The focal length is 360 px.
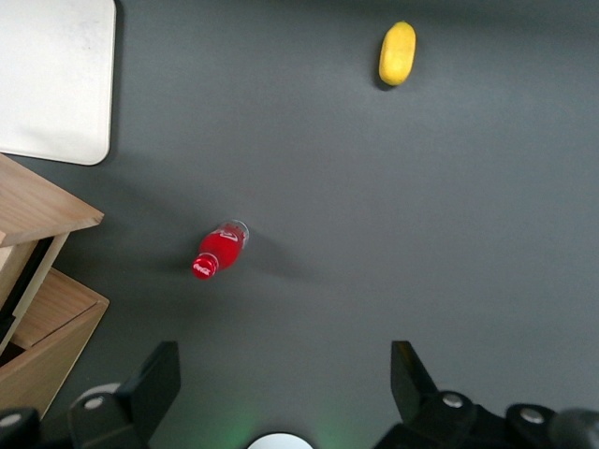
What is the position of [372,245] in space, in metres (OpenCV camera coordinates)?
(0.119, 0.035, 0.622)

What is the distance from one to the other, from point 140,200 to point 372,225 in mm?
391

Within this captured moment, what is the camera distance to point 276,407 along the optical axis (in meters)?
0.675

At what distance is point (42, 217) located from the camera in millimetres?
388

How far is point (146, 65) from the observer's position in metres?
0.557

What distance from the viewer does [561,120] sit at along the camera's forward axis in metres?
0.592

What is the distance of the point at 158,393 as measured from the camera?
0.121 meters

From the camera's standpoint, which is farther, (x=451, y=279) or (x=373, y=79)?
(x=451, y=279)

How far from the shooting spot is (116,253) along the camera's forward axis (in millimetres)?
611

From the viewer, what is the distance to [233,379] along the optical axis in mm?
662

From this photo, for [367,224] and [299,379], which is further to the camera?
[299,379]

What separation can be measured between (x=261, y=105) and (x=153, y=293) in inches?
14.55

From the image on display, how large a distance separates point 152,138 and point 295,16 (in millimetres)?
295

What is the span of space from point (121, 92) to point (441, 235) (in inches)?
22.65

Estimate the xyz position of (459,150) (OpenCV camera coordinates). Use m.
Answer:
(0.258, -0.125, 0.596)

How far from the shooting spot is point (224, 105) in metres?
0.571

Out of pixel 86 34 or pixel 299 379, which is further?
pixel 299 379

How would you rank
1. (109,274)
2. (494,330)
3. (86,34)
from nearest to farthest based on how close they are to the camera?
(86,34) < (109,274) < (494,330)

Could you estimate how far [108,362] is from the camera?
25.51 inches

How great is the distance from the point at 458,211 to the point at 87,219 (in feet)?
1.857

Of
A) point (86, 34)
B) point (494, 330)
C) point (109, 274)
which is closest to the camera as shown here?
point (86, 34)

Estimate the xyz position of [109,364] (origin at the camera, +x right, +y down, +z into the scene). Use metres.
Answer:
(-0.352, 0.253, 0.649)

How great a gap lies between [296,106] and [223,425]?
0.596 m
